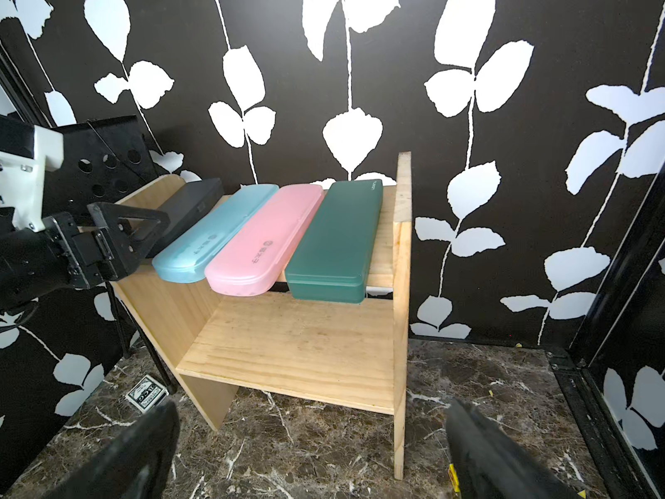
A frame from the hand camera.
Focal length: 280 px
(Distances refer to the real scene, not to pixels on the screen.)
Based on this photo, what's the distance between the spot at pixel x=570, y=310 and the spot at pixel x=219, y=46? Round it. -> distance from the spot at pixel x=570, y=310 to the spot at pixel x=219, y=46 is roughly 84 cm
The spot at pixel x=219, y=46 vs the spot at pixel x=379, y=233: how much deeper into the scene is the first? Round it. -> The spot at pixel x=219, y=46 is farther from the camera than the spot at pixel x=379, y=233 by 18 cm.
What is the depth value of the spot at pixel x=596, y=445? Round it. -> The spot at pixel x=596, y=445 lies at roughly 52 cm from the camera.
